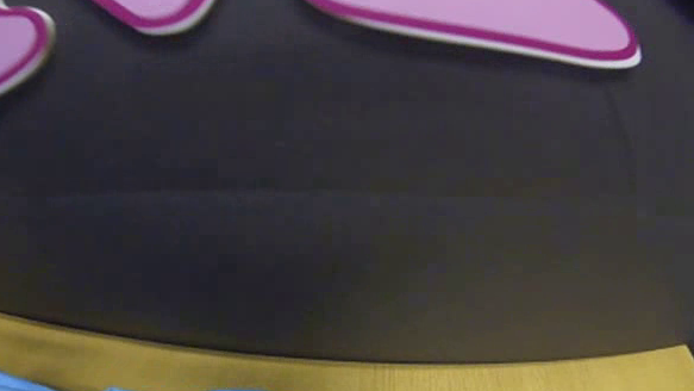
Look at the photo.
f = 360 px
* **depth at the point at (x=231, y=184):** 19 centimetres
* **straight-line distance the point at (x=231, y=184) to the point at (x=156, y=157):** 4 centimetres
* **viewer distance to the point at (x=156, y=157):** 17 centimetres
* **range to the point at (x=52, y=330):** 32 centimetres
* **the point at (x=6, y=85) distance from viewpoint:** 12 centimetres
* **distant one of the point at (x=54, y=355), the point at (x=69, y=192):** the point at (x=54, y=355)
